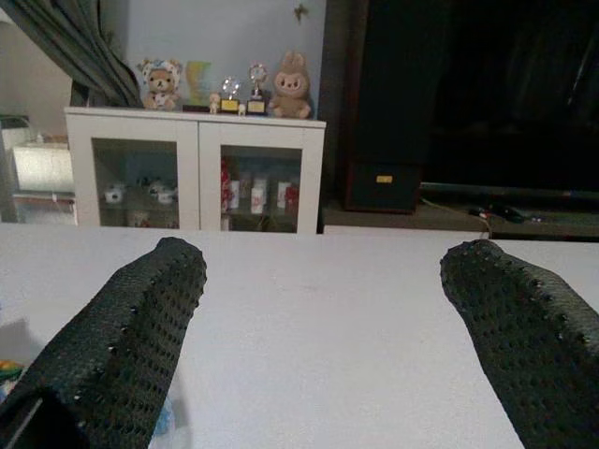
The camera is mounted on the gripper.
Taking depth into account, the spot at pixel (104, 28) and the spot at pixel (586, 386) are one hundred forty-two centimetres apart.
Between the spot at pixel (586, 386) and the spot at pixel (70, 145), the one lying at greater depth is the spot at pixel (70, 145).
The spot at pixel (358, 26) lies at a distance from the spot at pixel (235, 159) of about fifty-one centimetres.
